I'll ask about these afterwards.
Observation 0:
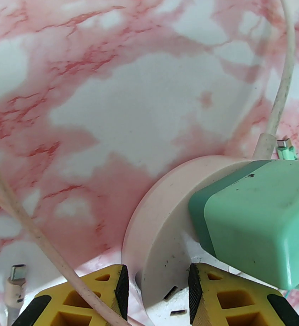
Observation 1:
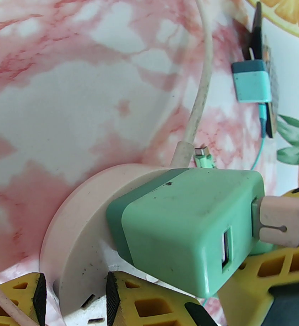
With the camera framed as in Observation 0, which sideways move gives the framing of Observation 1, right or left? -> Right.
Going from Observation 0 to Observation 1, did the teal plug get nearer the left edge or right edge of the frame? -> Left edge.
